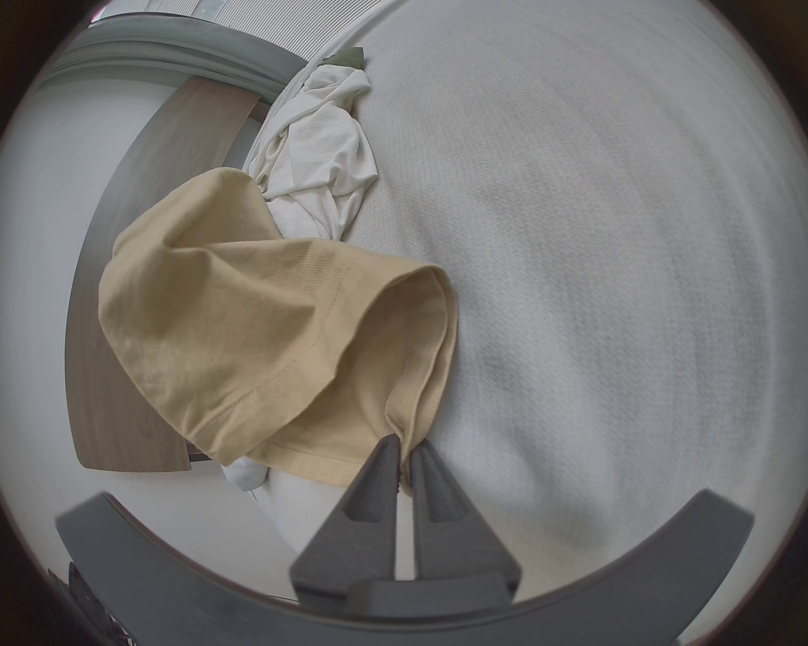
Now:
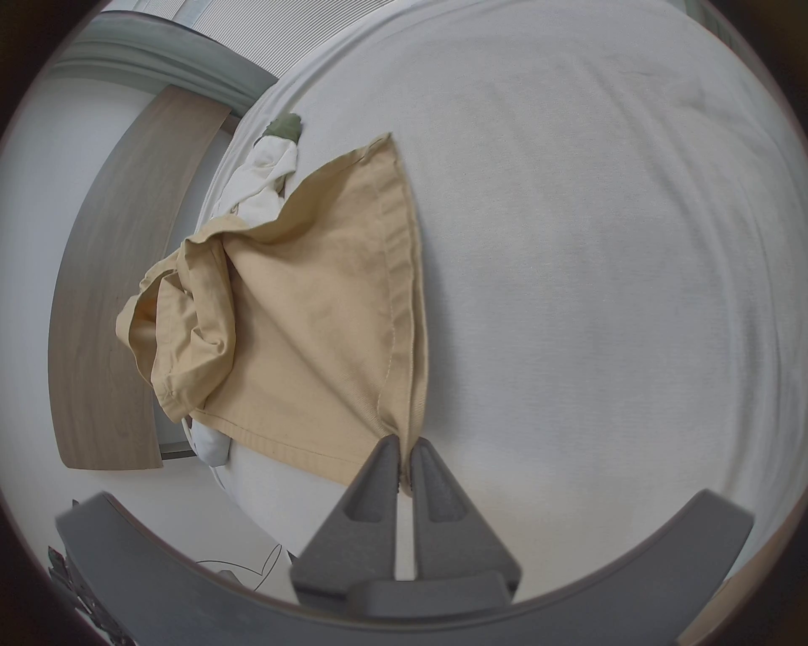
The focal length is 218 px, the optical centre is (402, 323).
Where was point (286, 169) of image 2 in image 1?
[356, 85]
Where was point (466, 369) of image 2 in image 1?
moved
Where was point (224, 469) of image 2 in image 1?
[261, 491]
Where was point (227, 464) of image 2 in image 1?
[265, 487]
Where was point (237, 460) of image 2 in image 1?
[275, 484]
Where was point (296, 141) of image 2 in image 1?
[362, 69]
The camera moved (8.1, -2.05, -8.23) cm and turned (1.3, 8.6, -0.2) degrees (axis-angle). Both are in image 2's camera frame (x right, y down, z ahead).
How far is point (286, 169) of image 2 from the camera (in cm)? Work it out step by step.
In image 1: (356, 85)
Lens distortion: too large to triangulate
Estimated depth: about 20.4 cm
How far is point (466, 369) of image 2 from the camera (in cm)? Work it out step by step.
In image 1: it moved, so can't triangulate
Estimated depth: about 10.5 cm
